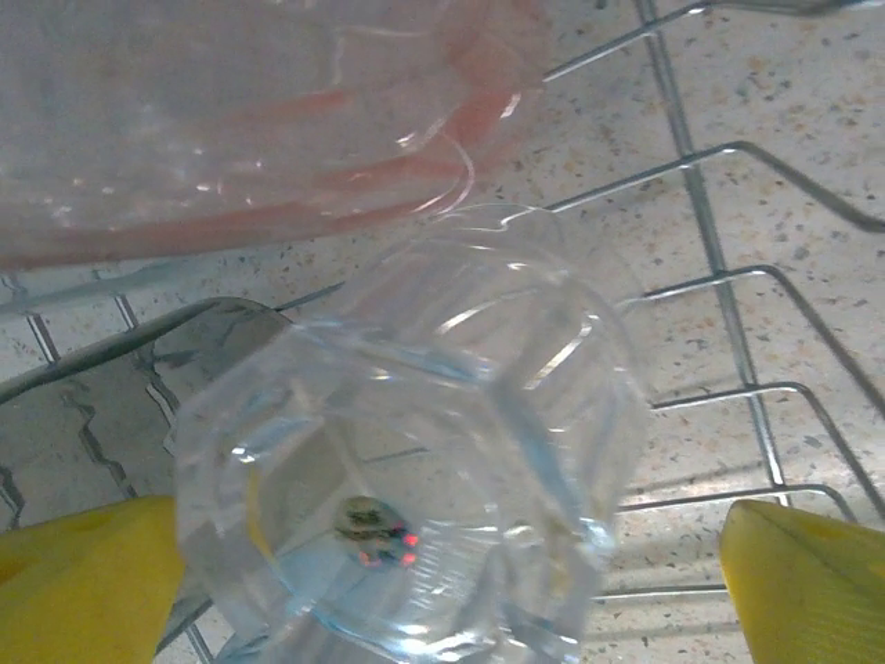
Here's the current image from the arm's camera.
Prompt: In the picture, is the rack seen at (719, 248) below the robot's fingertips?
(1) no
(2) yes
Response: (1) no

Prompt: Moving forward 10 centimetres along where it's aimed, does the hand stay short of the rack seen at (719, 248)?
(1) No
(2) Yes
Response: (1) No

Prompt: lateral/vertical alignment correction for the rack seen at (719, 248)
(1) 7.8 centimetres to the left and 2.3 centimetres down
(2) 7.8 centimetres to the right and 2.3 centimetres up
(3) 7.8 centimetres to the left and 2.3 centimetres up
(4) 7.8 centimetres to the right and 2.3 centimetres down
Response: (2) 7.8 centimetres to the right and 2.3 centimetres up

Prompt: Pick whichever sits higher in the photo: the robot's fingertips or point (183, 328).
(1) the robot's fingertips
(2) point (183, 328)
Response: (2) point (183, 328)

